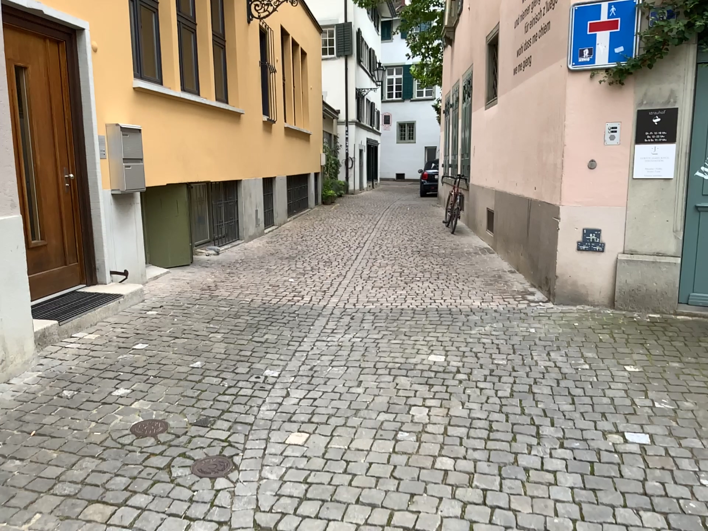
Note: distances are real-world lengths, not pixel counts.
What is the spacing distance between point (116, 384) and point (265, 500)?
159cm

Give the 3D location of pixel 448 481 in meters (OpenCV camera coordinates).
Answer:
(0.44, 0.95, 2.59)

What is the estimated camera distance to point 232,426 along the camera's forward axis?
315 cm

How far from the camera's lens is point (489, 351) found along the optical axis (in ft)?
13.9

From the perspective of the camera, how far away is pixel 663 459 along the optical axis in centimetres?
272

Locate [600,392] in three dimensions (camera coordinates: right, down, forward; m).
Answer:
(1.47, 0.74, 3.44)

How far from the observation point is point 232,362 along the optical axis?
410cm

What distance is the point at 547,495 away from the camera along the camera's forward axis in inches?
97.4

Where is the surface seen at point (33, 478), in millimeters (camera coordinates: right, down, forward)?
(-1370, 925, 2562)

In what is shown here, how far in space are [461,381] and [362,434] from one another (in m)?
0.93

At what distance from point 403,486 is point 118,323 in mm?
3130

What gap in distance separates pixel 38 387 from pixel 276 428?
4.96 feet

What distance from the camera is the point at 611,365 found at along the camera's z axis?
387 cm

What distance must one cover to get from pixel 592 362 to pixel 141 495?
290 cm

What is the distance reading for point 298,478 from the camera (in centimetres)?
264

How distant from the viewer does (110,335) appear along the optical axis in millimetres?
4523

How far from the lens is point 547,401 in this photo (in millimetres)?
3355
